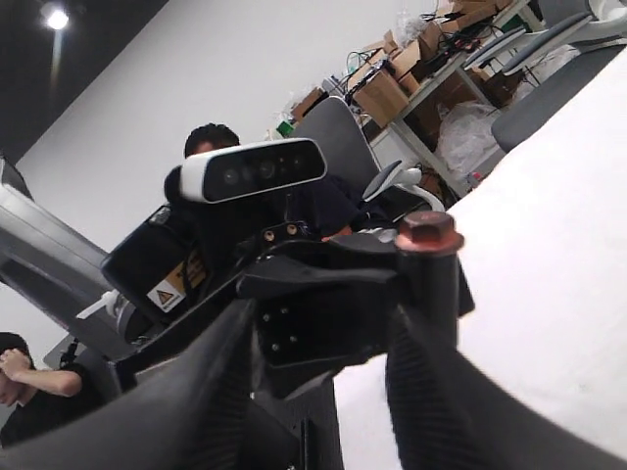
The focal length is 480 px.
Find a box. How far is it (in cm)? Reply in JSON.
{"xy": [382, 98], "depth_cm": 193.2}
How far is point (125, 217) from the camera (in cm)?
365.9
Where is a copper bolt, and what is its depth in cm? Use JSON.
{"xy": [427, 232], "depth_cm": 12.4}
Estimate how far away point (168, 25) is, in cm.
351.0
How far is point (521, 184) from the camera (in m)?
0.599
